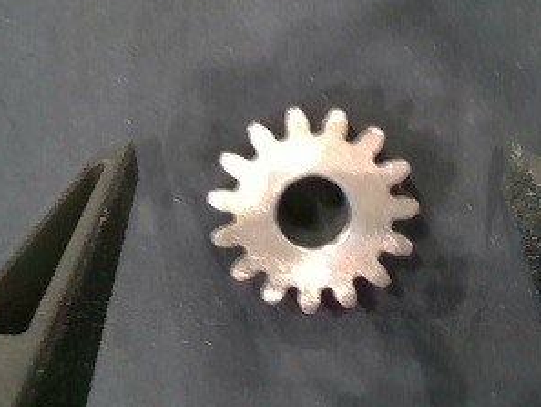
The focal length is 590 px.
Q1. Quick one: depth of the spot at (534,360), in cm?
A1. About 15.0 cm.

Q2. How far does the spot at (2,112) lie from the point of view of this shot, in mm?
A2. About 142 mm.

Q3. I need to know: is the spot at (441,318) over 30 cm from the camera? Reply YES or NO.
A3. NO.

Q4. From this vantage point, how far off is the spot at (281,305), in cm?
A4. About 14.9 cm.

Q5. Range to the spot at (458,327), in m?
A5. About 0.149 m.

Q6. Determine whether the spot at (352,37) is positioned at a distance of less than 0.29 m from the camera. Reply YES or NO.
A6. YES.

